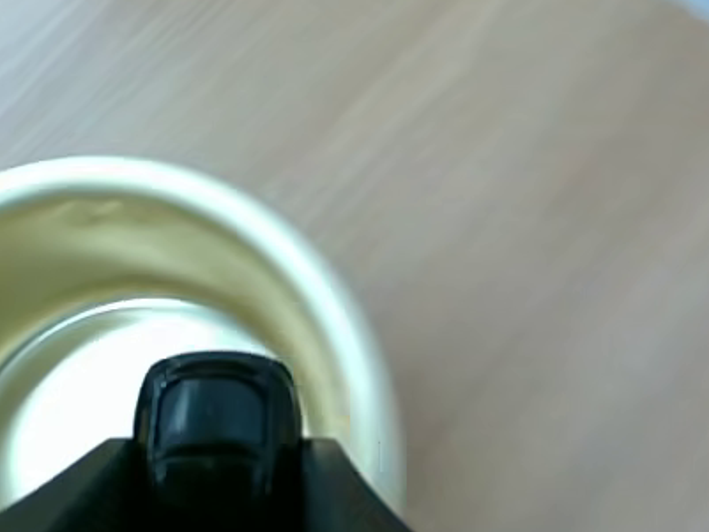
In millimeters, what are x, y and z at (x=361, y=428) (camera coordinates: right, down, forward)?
(2, 40, 170)

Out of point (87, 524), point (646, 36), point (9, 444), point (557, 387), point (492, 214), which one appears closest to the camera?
point (87, 524)

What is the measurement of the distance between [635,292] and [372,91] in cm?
12.9

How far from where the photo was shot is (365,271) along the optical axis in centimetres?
25.9

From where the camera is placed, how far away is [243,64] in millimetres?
288

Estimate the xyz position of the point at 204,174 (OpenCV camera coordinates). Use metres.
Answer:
(-0.060, -0.037, 0.271)

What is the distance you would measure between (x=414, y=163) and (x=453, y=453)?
11.2 centimetres

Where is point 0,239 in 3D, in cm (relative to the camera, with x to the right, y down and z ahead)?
(-10.3, -0.8, 19.1)

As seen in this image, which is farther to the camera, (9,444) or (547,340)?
(547,340)

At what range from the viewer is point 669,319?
257mm

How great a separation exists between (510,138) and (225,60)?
122 mm

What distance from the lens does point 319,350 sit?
0.178 meters

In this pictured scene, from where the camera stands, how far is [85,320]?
232mm

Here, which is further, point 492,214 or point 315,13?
point 315,13

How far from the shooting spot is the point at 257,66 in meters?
0.288

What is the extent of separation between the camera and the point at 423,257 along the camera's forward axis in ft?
0.859

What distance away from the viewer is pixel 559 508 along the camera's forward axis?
0.764ft

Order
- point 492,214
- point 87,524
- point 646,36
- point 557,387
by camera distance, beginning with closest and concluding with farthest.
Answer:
point 87,524 < point 557,387 < point 492,214 < point 646,36

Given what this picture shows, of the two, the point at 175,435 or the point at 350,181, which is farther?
the point at 350,181

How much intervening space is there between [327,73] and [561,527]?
0.194 metres

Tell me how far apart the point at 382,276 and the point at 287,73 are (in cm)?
9.8

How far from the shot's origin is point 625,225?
26.9cm

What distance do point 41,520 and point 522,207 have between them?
0.727ft
